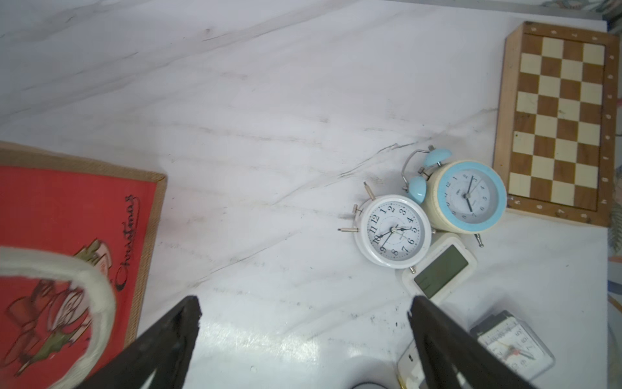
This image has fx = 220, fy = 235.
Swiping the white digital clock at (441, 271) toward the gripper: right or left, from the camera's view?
Left
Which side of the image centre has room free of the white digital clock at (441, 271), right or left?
Left
